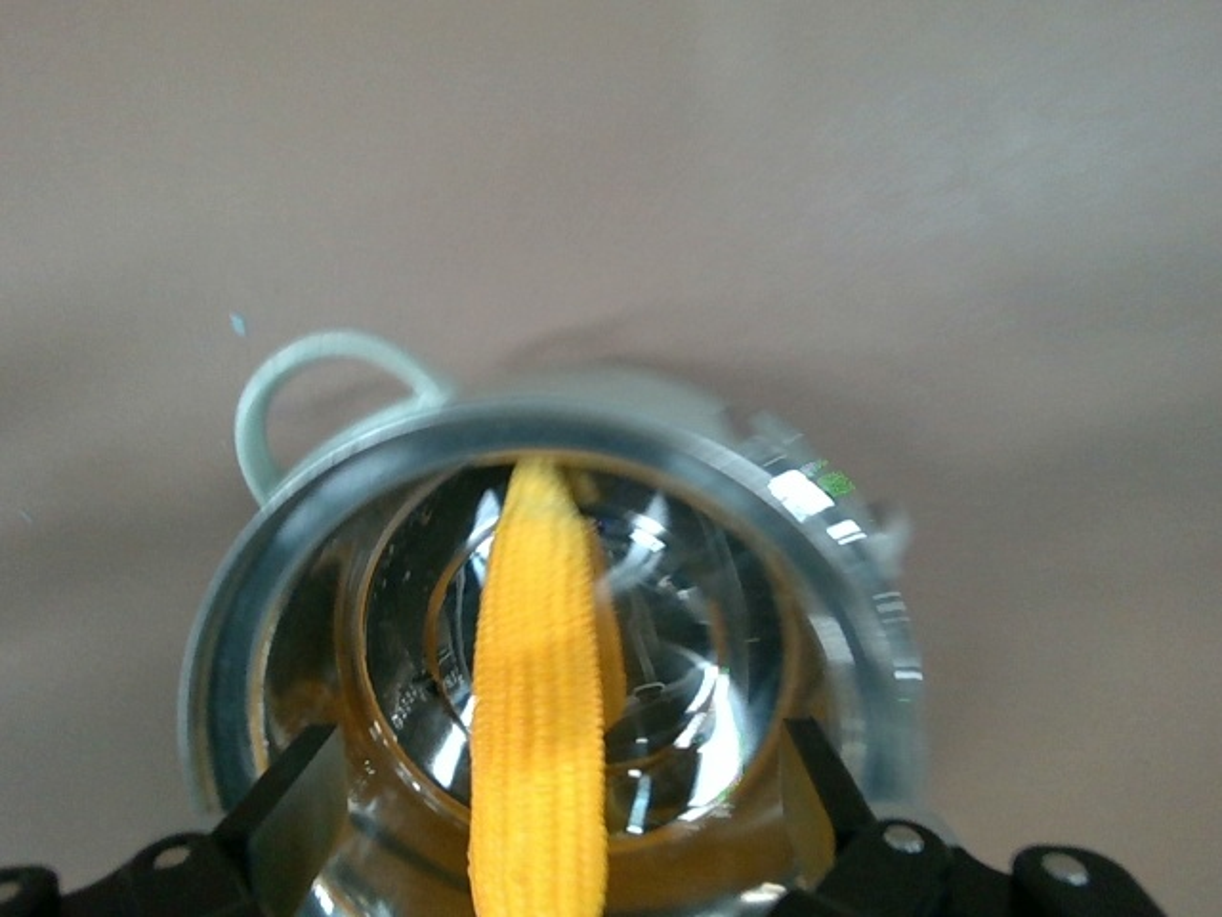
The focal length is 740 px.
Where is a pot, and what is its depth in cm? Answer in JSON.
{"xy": [249, 593], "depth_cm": 22.8}
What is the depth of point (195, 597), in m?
0.383
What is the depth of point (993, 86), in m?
0.309
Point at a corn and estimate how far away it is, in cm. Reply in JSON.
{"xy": [545, 709], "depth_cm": 22.6}
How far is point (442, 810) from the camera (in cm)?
30.6
